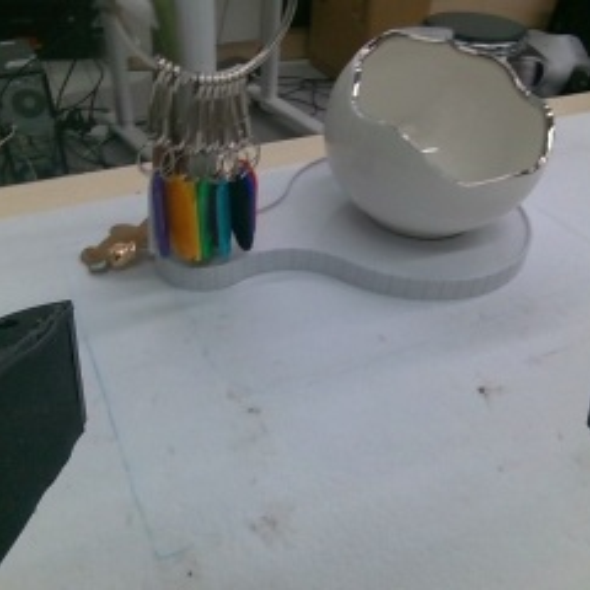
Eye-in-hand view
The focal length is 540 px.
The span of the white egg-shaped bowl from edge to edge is twelve centimetres.
